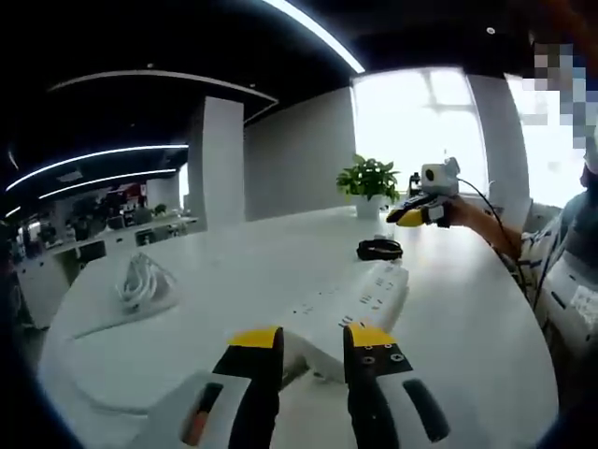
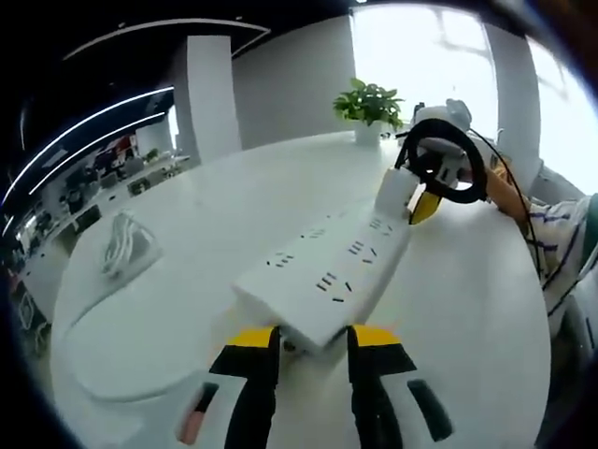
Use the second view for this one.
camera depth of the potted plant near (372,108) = 0.8 m.
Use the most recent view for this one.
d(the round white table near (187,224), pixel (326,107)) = 2.5 m.
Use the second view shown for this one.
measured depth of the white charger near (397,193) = 0.2 m.
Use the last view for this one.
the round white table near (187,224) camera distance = 0.3 m.
